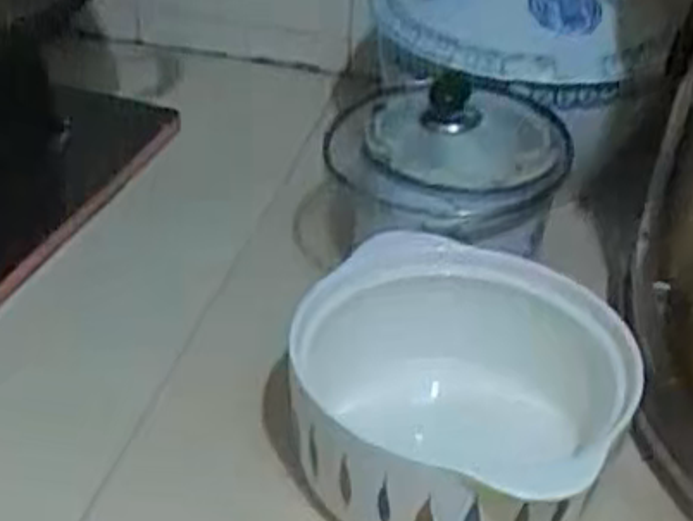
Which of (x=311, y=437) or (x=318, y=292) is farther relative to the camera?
(x=318, y=292)

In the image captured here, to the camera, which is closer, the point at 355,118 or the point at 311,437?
the point at 311,437

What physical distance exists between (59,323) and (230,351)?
0.548 ft

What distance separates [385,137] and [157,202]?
17.8cm

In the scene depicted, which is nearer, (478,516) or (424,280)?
(478,516)

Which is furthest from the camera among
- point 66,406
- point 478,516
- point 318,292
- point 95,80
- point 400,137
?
point 95,80

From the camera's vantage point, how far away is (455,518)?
1.617ft

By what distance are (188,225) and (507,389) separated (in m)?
0.24

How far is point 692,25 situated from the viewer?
1.866 feet

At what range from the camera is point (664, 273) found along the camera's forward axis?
688 millimetres

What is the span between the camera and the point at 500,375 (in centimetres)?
61.4

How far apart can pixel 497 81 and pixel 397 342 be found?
188 mm

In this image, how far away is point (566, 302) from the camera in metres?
0.60

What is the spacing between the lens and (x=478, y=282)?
609 millimetres

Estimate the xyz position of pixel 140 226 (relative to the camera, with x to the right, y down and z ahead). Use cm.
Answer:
(-14.0, -2.3, 74.6)

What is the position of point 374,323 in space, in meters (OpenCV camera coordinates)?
(0.015, 0.034, 0.599)

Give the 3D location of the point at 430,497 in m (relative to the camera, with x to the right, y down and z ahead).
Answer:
(0.037, 0.106, 0.487)

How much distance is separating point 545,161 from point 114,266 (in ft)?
1.04

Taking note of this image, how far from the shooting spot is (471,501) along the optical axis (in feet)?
1.58

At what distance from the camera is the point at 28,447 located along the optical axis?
74.8 cm

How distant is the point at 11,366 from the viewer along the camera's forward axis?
30.01 inches

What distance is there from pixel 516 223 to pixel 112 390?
0.933 ft

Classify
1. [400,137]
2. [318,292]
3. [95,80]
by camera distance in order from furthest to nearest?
[95,80]
[400,137]
[318,292]
